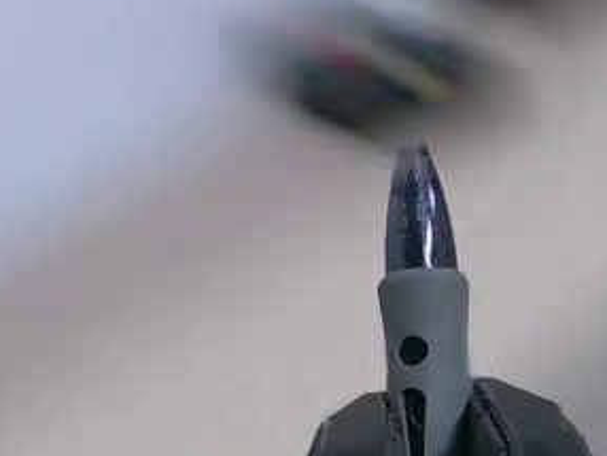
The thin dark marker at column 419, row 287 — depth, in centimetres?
9.3 cm
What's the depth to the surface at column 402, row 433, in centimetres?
8.2 cm
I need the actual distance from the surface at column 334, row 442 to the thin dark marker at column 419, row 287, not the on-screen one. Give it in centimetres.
2.3 cm
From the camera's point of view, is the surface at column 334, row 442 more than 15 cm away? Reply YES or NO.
NO
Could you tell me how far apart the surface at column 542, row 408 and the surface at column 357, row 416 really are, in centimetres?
1.9 cm
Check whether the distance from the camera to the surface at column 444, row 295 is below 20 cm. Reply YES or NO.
YES
